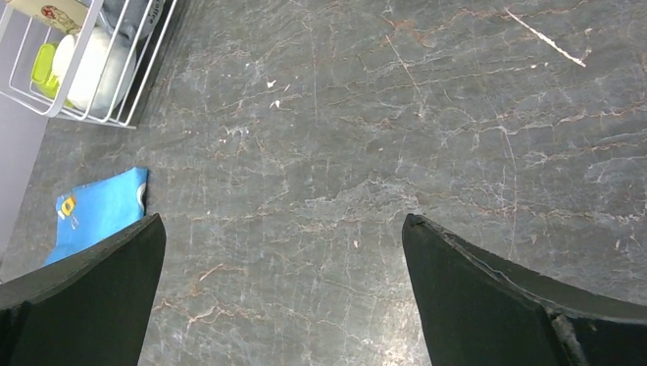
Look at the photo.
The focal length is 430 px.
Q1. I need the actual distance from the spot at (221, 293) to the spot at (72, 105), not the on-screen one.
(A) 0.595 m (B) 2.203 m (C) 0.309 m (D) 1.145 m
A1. (C)

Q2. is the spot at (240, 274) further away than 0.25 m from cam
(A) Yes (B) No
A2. (A)

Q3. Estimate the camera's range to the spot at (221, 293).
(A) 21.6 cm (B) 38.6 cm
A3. (B)

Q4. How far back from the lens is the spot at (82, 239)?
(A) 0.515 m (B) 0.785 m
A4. (A)

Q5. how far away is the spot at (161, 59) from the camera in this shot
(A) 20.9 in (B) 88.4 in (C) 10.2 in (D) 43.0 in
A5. (A)

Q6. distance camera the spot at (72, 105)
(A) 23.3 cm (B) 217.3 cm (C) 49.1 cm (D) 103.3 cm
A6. (C)

